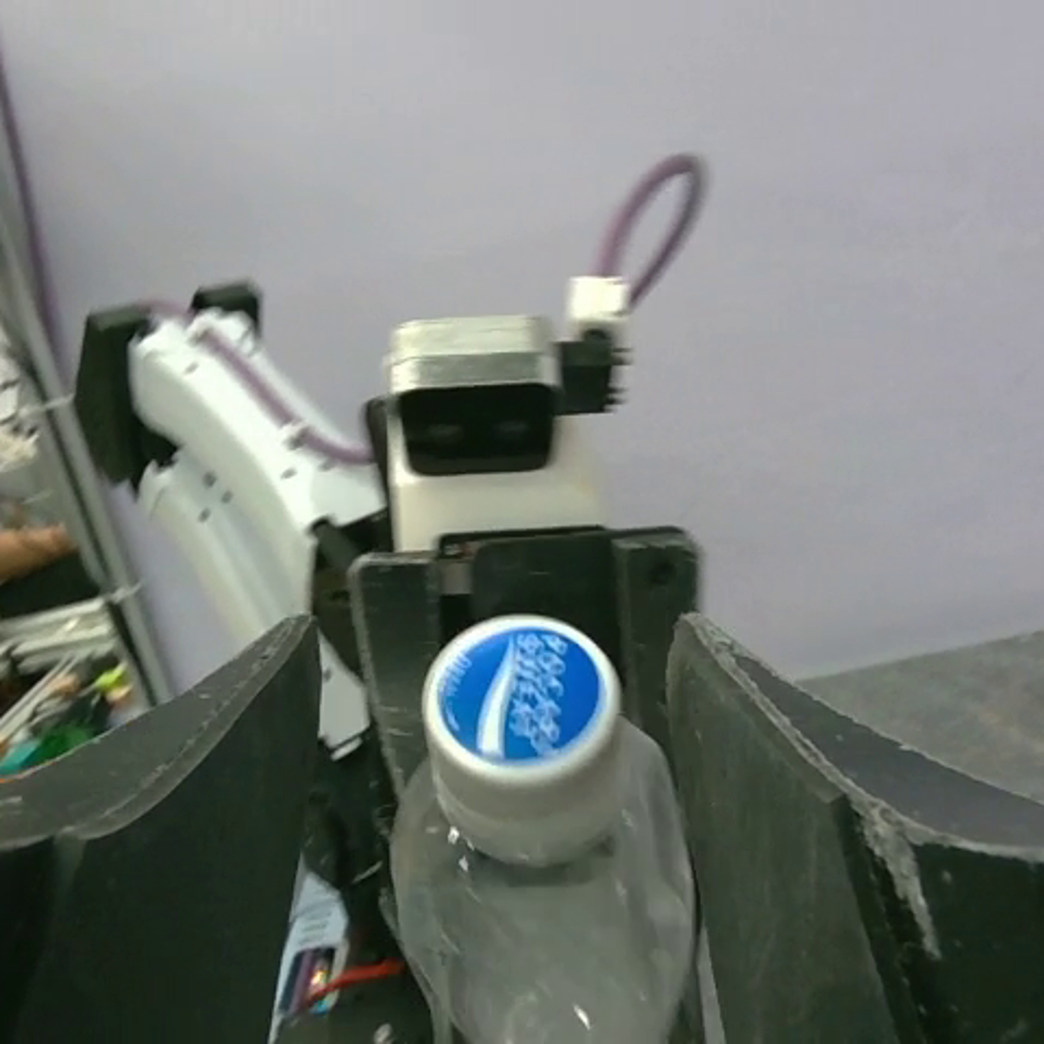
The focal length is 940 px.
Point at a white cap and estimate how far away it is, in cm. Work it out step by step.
Location: (525, 694)
Opposite edges: (523, 616), (523, 862)
Size in pixels = 862 - 616 = 246 px
True size ~ 3.7 cm
Distance = focal length * true size / size in pixels = 940 * 3.7 / 246 = 14.1 cm
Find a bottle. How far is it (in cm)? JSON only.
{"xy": [544, 881], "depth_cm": 14.7}
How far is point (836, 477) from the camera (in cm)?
81.2
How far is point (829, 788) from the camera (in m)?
0.08
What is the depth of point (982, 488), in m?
0.81
